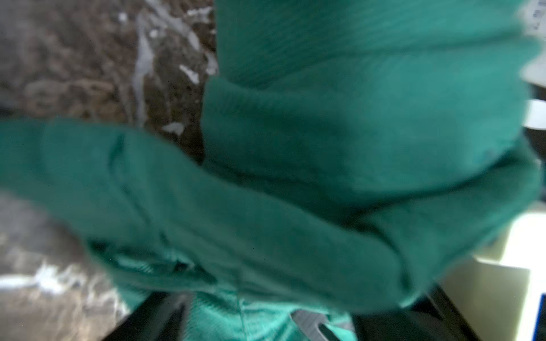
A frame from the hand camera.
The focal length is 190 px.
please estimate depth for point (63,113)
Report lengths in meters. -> Depth: 0.063 m.
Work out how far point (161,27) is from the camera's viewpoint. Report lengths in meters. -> It's about 0.069 m away.
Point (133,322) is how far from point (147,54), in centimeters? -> roughly 8.9 cm
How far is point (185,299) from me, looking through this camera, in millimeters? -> That's 83 mm.
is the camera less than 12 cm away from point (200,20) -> yes
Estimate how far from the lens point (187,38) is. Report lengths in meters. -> The depth is 0.074 m.
